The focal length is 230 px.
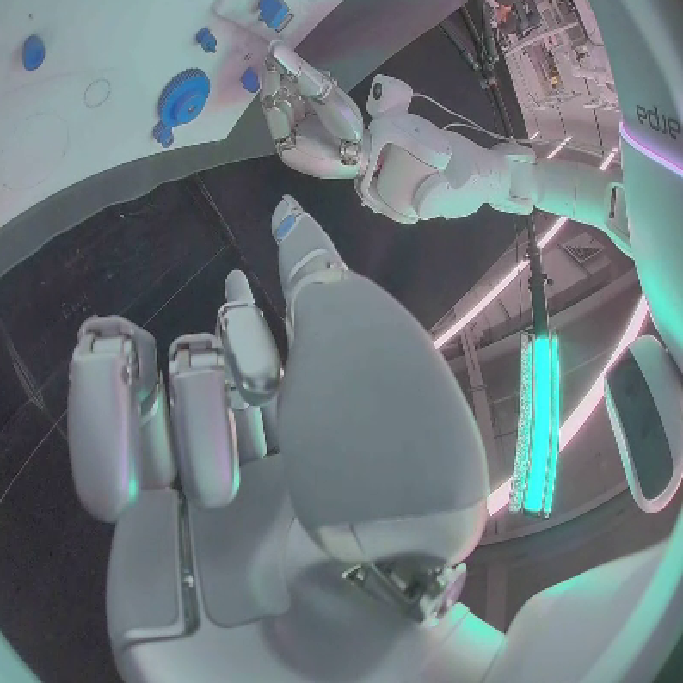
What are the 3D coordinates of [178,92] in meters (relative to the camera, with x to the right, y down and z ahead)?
(-0.150, -0.191, 0.132)

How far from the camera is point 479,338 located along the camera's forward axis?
301.8 centimetres

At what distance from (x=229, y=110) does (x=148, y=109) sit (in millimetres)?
156

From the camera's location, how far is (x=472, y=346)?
8.651 feet

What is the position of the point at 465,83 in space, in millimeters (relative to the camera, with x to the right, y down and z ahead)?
(424, -629, 503)

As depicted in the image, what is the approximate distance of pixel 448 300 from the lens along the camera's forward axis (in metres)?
1.26

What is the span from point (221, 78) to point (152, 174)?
150 mm

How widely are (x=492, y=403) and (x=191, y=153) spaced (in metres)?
3.23

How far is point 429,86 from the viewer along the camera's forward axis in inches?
20.57

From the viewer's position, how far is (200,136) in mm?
248

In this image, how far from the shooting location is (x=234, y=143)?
14.09 inches

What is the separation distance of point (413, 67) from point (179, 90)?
69.6 centimetres

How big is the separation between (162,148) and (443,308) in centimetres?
135.3

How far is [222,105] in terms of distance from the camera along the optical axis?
0.742 ft

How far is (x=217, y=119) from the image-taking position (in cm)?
24.5

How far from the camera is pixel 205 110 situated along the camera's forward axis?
0.21 metres

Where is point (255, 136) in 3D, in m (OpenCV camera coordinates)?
(-0.178, -0.356, 0.401)

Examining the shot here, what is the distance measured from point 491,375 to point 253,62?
3317 millimetres
